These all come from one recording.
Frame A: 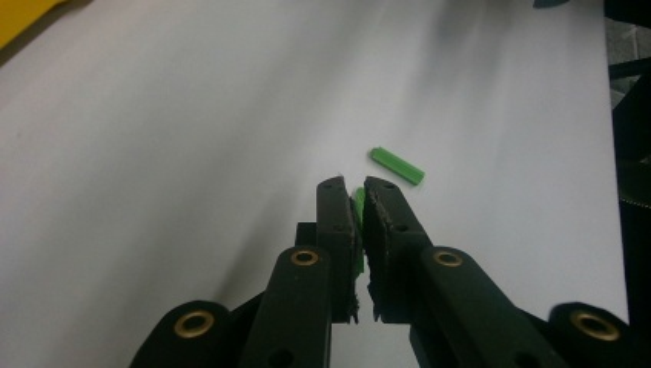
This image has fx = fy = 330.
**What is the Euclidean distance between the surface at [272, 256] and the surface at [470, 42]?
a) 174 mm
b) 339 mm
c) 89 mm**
a

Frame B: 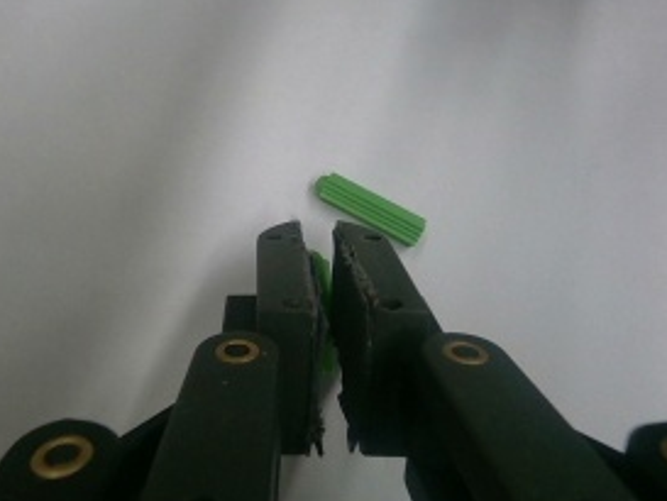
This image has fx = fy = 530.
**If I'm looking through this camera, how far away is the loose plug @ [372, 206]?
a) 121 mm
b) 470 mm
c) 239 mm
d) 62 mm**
a

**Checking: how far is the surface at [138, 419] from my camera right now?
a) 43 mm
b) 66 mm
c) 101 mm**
c

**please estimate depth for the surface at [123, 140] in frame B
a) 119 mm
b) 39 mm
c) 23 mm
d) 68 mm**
a

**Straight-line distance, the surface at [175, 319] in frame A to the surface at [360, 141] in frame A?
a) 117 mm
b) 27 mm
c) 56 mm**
a

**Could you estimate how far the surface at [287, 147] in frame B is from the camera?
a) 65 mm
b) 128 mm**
b

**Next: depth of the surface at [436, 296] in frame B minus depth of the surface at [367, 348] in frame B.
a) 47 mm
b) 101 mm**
a

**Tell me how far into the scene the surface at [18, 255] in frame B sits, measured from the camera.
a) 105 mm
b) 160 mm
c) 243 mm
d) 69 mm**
a

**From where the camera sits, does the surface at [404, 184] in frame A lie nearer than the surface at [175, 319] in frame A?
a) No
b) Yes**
a

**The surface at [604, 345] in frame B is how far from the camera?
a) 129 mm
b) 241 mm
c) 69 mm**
a

